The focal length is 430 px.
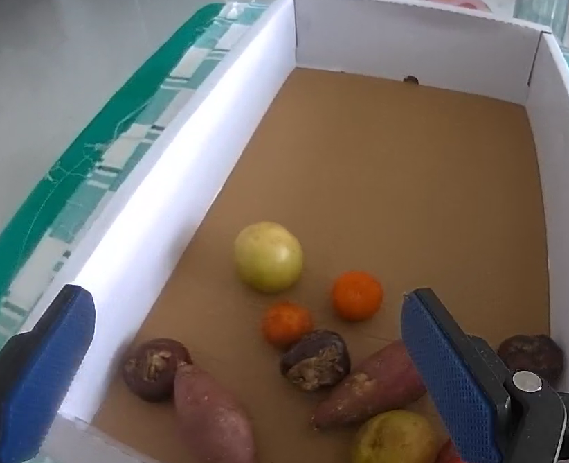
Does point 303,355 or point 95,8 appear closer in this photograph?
point 303,355

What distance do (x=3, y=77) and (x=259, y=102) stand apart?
6.756 ft

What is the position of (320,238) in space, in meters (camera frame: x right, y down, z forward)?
(0.028, 0.006, 0.331)

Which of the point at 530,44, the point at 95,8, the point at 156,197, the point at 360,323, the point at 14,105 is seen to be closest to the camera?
the point at 156,197

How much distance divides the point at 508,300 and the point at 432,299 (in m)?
0.227

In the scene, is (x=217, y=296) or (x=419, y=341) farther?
(x=217, y=296)

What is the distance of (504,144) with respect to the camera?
38.8 centimetres

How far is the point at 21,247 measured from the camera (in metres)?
0.344

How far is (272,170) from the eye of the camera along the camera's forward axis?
1.243 ft

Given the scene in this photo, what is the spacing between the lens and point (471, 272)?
30.5 centimetres

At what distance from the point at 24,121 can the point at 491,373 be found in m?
1.884

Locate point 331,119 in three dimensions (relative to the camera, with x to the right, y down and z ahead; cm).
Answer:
(4.9, -11.2, 42.0)

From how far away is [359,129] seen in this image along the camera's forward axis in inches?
16.04

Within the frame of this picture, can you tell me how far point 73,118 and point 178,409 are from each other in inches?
62.25

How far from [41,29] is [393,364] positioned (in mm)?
2687

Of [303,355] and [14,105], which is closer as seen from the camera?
[303,355]

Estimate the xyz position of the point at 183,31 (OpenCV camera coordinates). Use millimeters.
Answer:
(-151, -299, 581)

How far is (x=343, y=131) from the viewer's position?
40.7 cm

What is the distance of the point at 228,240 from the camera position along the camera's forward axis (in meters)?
0.333

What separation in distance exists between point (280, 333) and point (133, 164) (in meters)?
0.243

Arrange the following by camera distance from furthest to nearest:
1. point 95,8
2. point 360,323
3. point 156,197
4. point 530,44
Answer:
point 95,8, point 530,44, point 360,323, point 156,197

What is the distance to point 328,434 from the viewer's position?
0.240m

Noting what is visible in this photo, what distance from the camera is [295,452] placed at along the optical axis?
234 mm
